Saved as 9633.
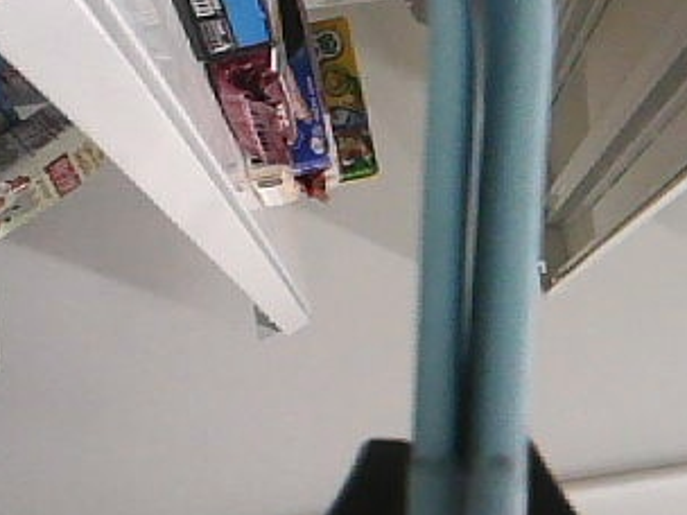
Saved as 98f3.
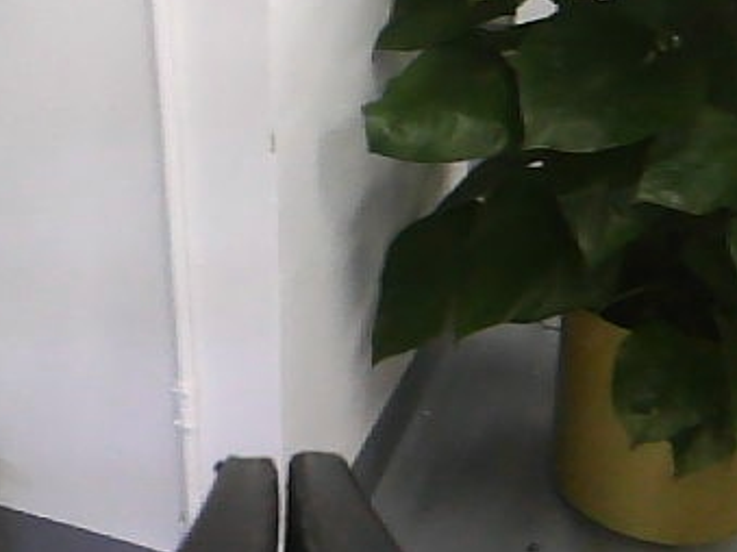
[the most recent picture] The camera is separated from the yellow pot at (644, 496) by 154.2 centimeters.
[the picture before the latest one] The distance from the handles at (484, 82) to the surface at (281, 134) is 55.0 centimeters.
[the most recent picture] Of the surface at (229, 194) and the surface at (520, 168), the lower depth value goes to the surface at (229, 194).
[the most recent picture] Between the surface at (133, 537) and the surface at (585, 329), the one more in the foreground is the surface at (133, 537).
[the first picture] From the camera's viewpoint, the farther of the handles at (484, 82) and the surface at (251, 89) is the surface at (251, 89).
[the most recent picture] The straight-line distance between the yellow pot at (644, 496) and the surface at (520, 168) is 51.5 centimeters.
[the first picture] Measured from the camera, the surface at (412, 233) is 130.8 centimeters away.
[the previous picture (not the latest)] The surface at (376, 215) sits 129.8 centimeters from the camera.
